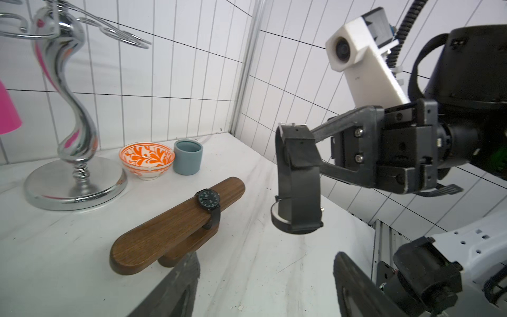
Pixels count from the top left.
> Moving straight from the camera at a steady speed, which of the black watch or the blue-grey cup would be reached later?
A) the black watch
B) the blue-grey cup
B) the blue-grey cup
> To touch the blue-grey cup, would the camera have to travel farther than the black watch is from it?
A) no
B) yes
B) yes
